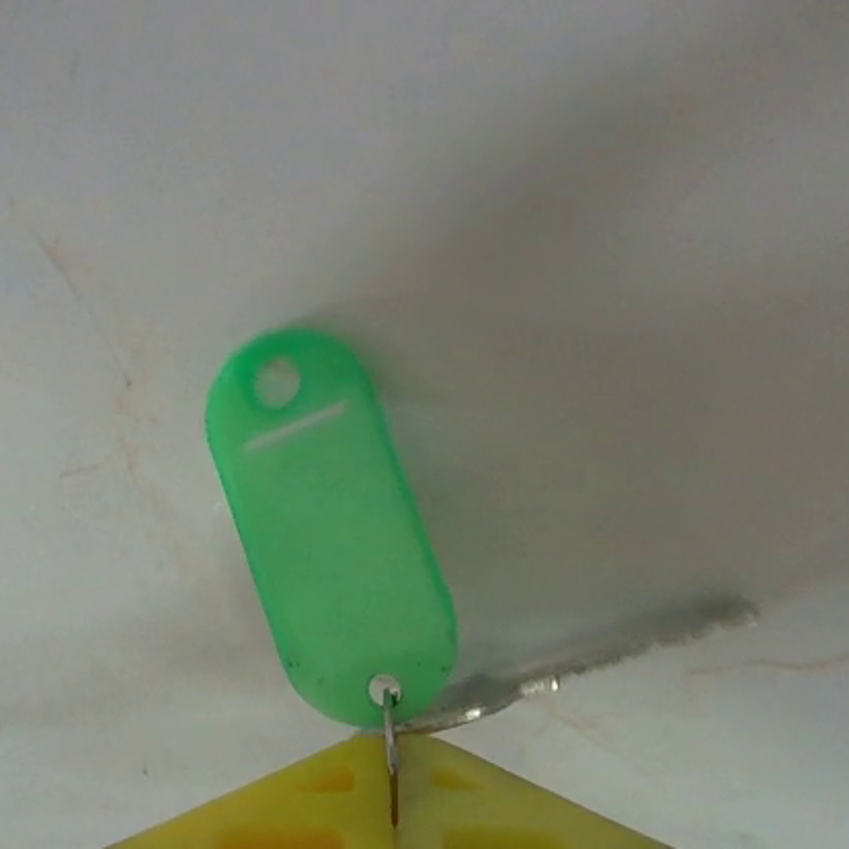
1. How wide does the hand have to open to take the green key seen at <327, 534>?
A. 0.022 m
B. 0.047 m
A.
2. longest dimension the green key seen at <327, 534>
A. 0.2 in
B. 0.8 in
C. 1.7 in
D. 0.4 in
C.
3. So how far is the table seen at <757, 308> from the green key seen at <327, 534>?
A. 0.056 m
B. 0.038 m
A.
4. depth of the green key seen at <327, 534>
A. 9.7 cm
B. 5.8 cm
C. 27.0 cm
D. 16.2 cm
A.
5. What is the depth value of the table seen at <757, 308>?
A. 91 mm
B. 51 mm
A.
